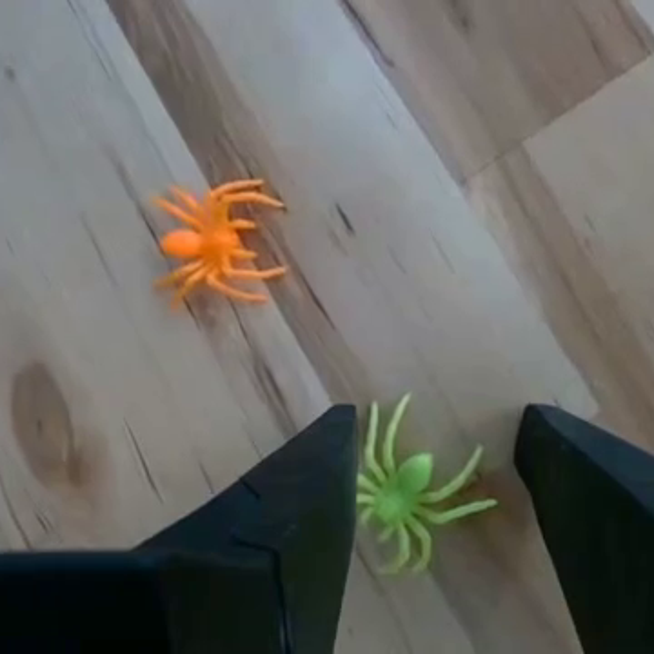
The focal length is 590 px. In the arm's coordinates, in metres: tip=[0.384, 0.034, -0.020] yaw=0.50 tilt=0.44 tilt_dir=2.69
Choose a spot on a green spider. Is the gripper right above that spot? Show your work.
Green spider: at (413, 491)
Going straight down, the gripper lands at: (454, 427)
Gap right in the picture ≈ -0.003 m
Gap up in the picture ≈ -0.008 m
Picture right, in the arm's axes = (cos(yaw), sin(yaw)) = (cos(0.50), sin(0.50)) = (0.878, 0.479)
Picture up, in the arm's axes = (-sin(yaw), cos(yaw)) = (-0.479, 0.878)
Move = gap right × picture right + gap up × picture up = -0.003 × (0.878, 0.479) + (-0.008) × (-0.479, 0.878) = (0.001, -0.008) m
Goal = tip + move = (0.384, 0.034) + (0.001, -0.008) = (0.385, 0.026) m
Length of the move = √(0.001² + (-0.008)²) = 0.008 m
Lined up (within 0.02 m)? 0.008 < 0.02, so yes
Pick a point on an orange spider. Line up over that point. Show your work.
Orange spider: at (213, 240)
Going straight down, the gripper lands at: (454, 427)
Gap right in the picture ≈ -0.038 m
Gap up in the picture ≈ 0.033 m
Picture right, in the arm's axes = (cos(yaw), sin(yaw)) = (cos(0.50), sin(0.50)) = (0.878, 0.479)
Picture up, in the arm's axes = (-sin(yaw), cos(yaw)) = (-0.479, 0.878)
Move = gap right × picture right + gap up × picture up = -0.038 × (0.878, 0.479) + 0.033 × (-0.479, 0.878) = (-0.049, 0.011) m
Goal = tip + move = (0.384, 0.034) + (-0.049, 0.011) = (0.335, 0.045) m
Length of the move = √((-0.049)² + 0.011²) = 0.050 m
Lined up before the move (within 0.02 m)? 0.050 ≥ 0.02, so no
